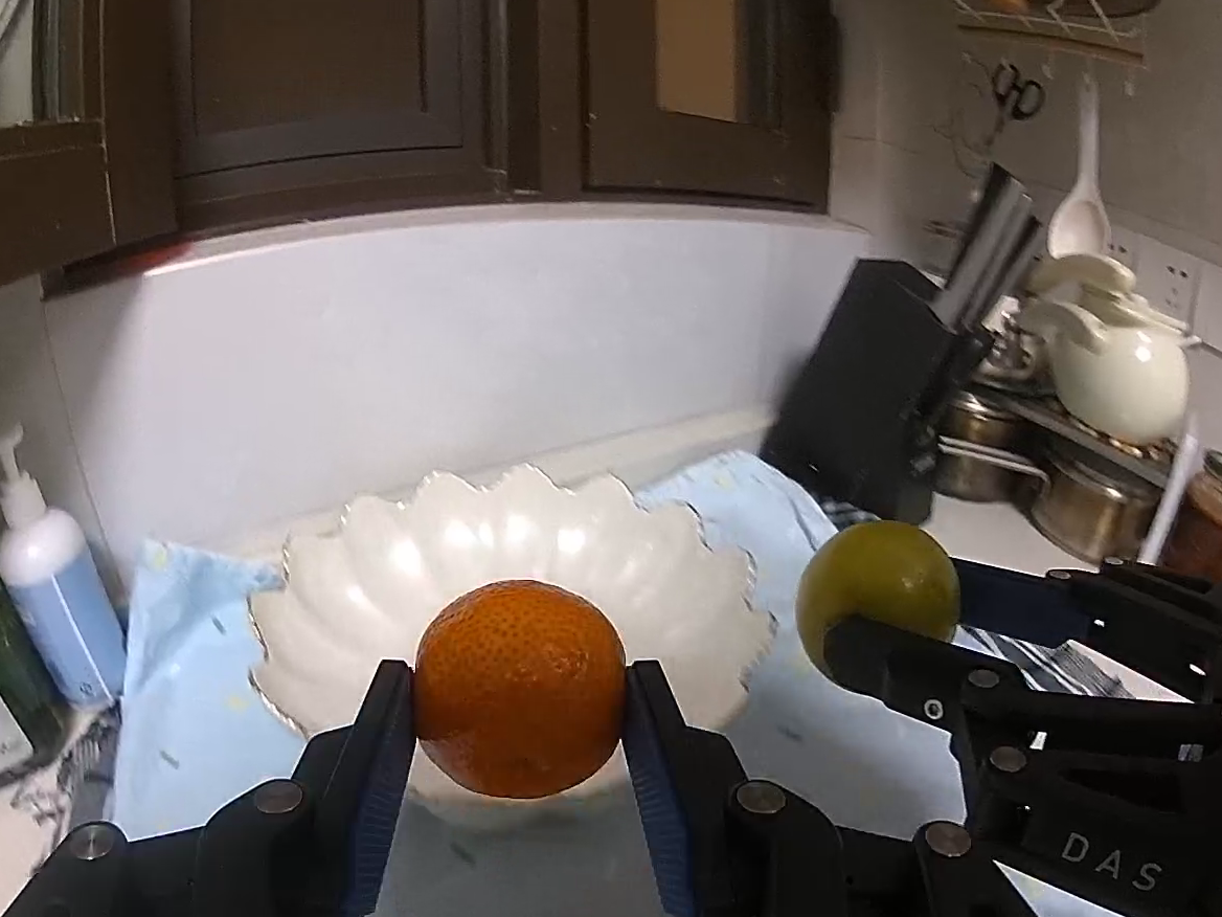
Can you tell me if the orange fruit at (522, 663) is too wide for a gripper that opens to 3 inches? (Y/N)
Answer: N
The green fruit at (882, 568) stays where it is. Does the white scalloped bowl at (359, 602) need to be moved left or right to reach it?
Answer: Right
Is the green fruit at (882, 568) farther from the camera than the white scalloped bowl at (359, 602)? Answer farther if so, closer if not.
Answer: Closer
